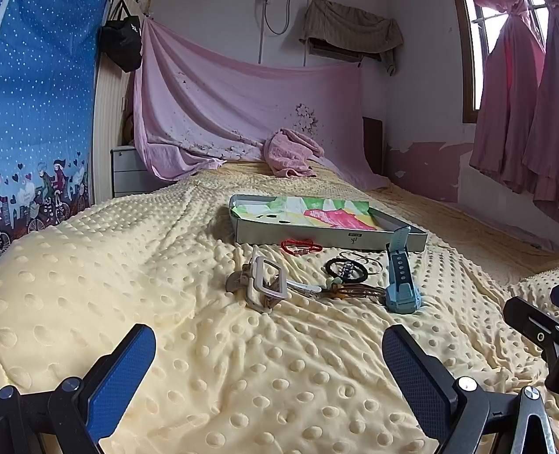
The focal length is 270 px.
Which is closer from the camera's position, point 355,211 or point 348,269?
point 348,269

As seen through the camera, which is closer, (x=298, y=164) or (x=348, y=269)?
(x=348, y=269)

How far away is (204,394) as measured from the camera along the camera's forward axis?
0.509 feet

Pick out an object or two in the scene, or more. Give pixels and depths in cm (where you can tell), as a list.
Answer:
- beige watch (265, 280)
- black hair tie (346, 270)
- blue curtain (10, 119)
- blue watch (400, 282): 26.9 cm
- red bracelet (301, 245)
- pink towel (292, 154): 146.3 cm

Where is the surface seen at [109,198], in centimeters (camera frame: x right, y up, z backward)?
(-101.0, 18.8, -138.6)

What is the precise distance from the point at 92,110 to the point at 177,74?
2.560ft

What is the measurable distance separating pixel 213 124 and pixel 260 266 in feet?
5.014

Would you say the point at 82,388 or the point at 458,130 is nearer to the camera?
the point at 82,388

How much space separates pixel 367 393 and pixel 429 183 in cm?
168.0

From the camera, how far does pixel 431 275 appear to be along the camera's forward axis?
0.349 metres

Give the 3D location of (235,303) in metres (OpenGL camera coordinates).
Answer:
(-0.041, -0.072, -0.246)

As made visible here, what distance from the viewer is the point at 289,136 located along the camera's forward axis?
1.647 m

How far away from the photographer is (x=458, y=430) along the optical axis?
0.042m

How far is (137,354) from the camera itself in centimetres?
8.6

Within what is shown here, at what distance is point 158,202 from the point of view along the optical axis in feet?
1.619

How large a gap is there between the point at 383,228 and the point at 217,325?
1.600 ft

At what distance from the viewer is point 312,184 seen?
3.756 feet

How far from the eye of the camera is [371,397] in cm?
15.6
